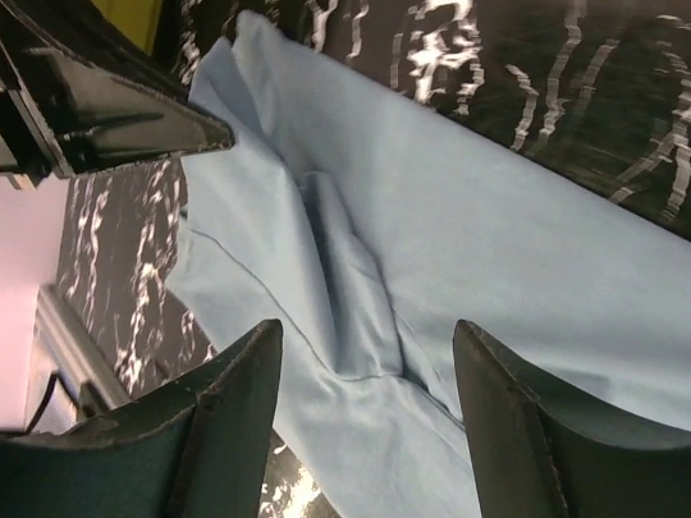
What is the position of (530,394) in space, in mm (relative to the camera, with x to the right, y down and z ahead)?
(33, 24, 87)

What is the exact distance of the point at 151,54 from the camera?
502 millimetres

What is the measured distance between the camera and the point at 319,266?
1.026ft

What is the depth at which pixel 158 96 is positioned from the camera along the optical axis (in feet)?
0.806

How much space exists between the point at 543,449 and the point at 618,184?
0.603 feet

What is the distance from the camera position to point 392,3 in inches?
11.82

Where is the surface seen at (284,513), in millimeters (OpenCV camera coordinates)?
(-47, 199, 389)

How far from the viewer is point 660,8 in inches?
8.01

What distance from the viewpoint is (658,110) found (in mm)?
206

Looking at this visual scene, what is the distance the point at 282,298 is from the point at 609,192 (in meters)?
0.214

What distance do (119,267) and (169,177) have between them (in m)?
0.149

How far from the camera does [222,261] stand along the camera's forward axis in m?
0.422

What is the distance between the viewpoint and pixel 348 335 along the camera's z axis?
31.9 cm

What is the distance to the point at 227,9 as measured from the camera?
16.37 inches

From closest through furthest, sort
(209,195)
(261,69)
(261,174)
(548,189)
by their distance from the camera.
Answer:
(548,189) → (261,174) → (261,69) → (209,195)

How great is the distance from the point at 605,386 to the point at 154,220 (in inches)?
17.36

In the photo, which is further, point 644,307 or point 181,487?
point 644,307

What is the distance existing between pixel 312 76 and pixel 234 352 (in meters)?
0.268

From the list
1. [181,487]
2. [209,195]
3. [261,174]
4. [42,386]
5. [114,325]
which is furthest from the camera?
[42,386]

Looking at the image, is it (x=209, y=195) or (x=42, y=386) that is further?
(x=42, y=386)

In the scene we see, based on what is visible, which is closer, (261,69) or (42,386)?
(261,69)

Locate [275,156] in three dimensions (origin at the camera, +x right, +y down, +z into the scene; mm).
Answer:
(-47, -69, 343)

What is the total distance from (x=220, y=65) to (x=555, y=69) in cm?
17.3
